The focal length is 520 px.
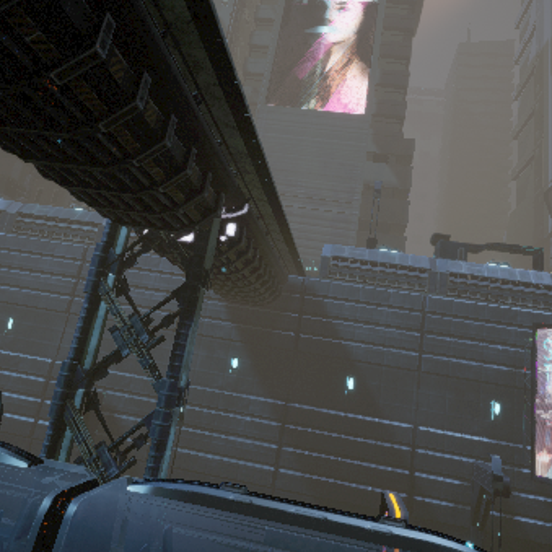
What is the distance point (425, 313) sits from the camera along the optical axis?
26.1m

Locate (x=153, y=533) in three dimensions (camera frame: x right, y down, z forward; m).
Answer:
(-2.84, 5.82, 13.46)

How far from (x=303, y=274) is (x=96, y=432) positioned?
1251 centimetres

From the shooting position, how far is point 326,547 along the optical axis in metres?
10.6

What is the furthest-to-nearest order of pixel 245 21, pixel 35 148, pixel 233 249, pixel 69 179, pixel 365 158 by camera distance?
pixel 245 21 > pixel 365 158 > pixel 233 249 > pixel 69 179 > pixel 35 148

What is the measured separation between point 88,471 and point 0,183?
3533 centimetres

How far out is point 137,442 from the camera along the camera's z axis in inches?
552

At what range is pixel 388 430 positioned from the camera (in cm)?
2518

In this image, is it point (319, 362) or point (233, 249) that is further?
point (319, 362)

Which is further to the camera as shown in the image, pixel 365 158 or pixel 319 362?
pixel 365 158

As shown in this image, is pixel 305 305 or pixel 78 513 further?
pixel 305 305

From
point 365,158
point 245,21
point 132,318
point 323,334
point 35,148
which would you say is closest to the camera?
point 35,148

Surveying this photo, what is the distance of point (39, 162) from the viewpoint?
8.93m

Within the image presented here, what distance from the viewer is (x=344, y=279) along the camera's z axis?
27098 mm

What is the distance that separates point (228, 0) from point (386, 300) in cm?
3421

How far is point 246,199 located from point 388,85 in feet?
110

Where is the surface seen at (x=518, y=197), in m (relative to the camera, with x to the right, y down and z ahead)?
(31.04, -10.37, 65.11)

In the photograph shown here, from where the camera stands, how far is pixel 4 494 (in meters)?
26.1

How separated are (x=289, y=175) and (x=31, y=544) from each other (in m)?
33.3

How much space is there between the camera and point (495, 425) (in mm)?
24843

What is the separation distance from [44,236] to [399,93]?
1213 inches

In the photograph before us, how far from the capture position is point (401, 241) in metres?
40.8

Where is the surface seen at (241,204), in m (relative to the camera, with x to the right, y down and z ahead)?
(-1.00, -2.23, 15.30)
